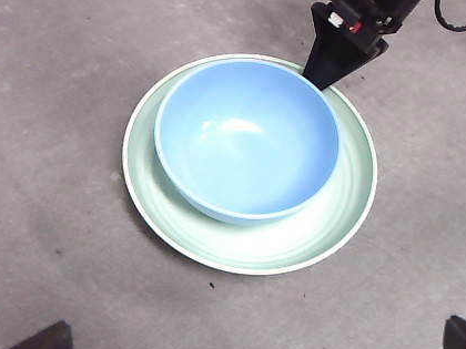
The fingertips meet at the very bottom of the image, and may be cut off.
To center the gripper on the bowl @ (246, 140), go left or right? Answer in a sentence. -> From the hand's current position, the bowl @ (246, 140) is to the left.
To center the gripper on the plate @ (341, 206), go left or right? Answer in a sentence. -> From the hand's current position, the plate @ (341, 206) is to the right.
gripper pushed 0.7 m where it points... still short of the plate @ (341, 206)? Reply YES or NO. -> NO.
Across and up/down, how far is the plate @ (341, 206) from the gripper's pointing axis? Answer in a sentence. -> In the gripper's frame, pointing the fingers straight at the plate @ (341, 206) calls for a shift of 0.070 m right and 0.079 m down.
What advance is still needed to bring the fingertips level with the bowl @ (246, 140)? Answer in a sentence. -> Along the gripper's pointing direction, the bowl @ (246, 140) lies ahead of the fingertips by 0.350 m.
